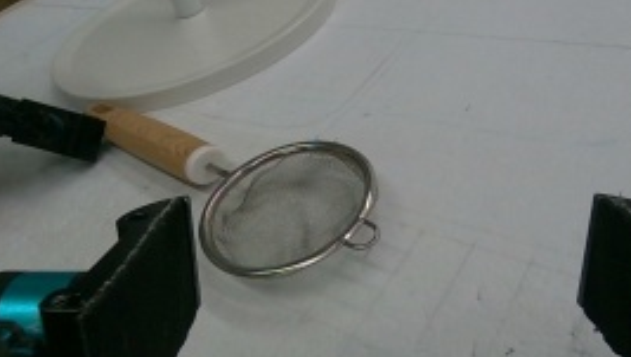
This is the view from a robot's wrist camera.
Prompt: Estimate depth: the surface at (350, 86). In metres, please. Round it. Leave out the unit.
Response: 0.27

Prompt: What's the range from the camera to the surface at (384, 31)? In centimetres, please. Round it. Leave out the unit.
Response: 30

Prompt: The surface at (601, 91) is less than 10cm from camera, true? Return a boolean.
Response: False

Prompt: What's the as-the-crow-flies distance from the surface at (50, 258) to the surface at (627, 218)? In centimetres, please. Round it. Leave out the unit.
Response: 22

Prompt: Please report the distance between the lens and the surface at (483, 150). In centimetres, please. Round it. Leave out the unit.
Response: 20

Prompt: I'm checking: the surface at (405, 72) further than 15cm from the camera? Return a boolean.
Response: True

